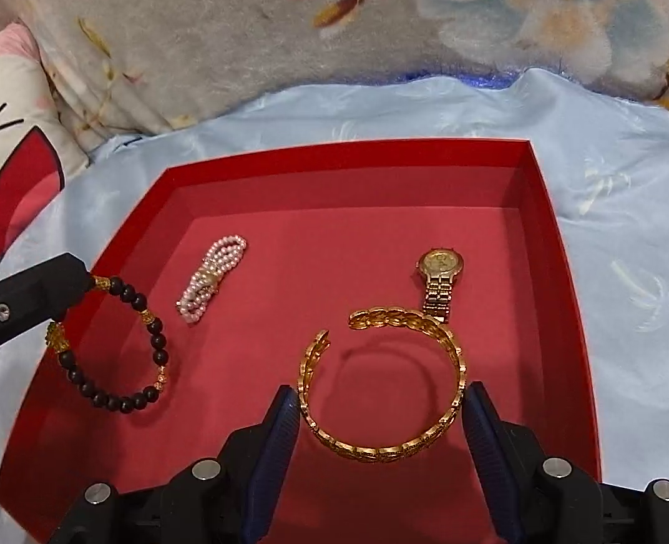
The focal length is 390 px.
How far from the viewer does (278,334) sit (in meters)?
0.19

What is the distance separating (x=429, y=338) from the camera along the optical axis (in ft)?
0.56

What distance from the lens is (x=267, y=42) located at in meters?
0.32

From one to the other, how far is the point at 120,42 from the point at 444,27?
345 millimetres

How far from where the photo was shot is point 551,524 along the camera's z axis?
0.05 metres

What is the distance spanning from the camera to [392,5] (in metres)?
0.27

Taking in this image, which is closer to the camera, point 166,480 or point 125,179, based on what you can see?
point 166,480

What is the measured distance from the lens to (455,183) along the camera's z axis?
0.21m

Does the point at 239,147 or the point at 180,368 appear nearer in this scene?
the point at 180,368

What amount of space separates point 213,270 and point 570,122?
0.25 meters

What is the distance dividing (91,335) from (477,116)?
0.29 m

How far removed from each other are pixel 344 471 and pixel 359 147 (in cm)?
16.9

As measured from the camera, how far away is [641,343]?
0.449ft

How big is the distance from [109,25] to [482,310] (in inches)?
18.15

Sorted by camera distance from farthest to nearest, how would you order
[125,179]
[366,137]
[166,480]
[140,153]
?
[140,153] > [125,179] > [366,137] > [166,480]

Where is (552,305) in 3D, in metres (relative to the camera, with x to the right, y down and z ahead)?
(0.089, 0.013, 0.140)

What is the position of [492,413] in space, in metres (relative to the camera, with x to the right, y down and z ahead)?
(0.042, 0.038, 0.092)

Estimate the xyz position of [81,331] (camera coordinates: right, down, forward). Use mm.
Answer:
(-144, 30, 183)

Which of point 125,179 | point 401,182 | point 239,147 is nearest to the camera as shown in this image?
point 401,182

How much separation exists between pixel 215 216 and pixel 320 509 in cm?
21.4

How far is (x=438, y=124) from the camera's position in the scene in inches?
9.73

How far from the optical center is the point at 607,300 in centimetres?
15.7

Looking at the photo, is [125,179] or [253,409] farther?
[125,179]
